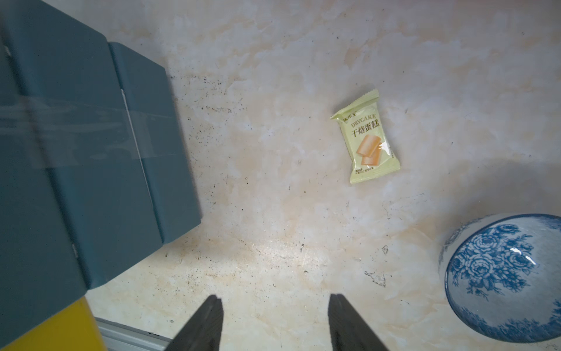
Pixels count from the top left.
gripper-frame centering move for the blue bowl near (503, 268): right: 0.236 m, down: 0.080 m
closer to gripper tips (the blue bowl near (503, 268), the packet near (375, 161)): the packet
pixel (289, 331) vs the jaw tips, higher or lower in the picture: lower
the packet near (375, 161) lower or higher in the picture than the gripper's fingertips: higher
